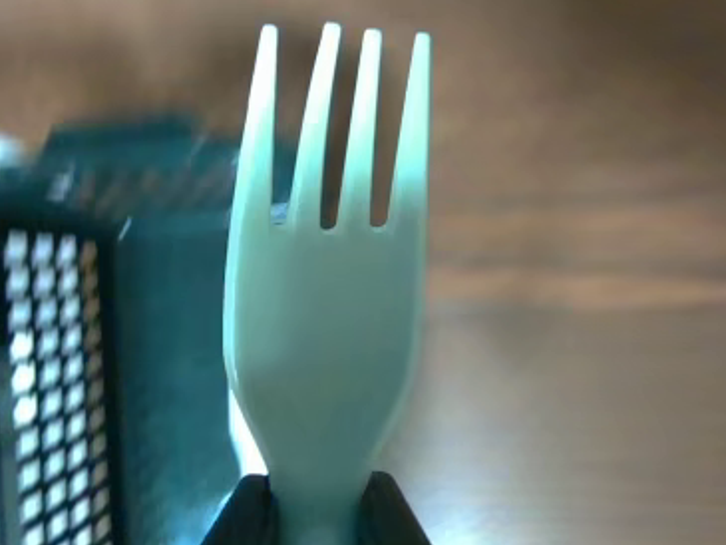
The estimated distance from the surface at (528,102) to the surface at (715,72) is 7.3cm.
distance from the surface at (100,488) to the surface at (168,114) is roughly 17.3cm
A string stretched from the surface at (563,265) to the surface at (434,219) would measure 5.7cm.
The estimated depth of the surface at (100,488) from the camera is 27.2cm.
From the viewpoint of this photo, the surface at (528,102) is 28.1cm away.
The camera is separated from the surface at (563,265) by 27.8cm.
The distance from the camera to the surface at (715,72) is 27.2cm.
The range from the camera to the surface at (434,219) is 28.5cm.
